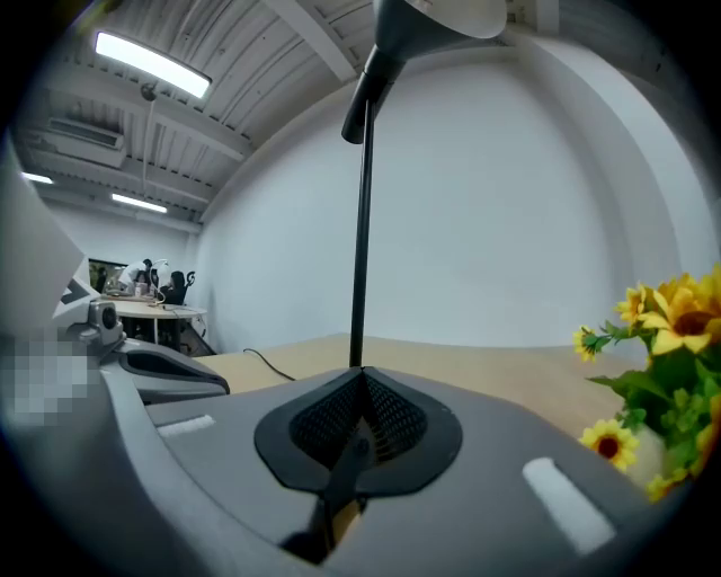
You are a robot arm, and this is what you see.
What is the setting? It is an indoor office-like room with white walls and an exposed metal ceiling.
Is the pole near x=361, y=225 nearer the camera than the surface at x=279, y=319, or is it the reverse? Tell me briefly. Going with the pole near x=361, y=225.
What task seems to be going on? Possibly handling a lamp
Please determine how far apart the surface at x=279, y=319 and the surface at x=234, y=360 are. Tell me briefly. Somewhere around 83.9 centimeters.
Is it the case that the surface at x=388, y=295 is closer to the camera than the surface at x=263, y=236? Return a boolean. True
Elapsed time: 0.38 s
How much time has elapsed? 0.38 s
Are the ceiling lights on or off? On
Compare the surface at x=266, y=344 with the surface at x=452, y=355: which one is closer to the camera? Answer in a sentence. That's the surface at x=452, y=355.
